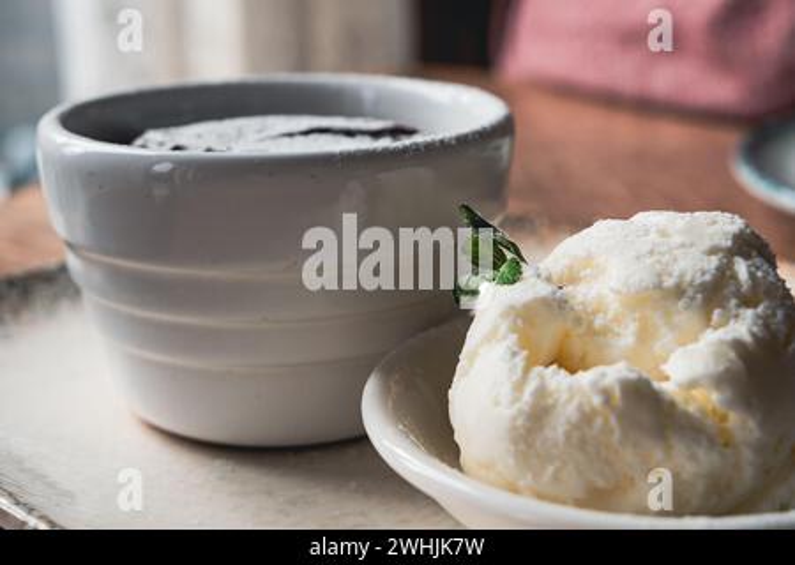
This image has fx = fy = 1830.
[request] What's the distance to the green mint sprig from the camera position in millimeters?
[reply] About 322 mm
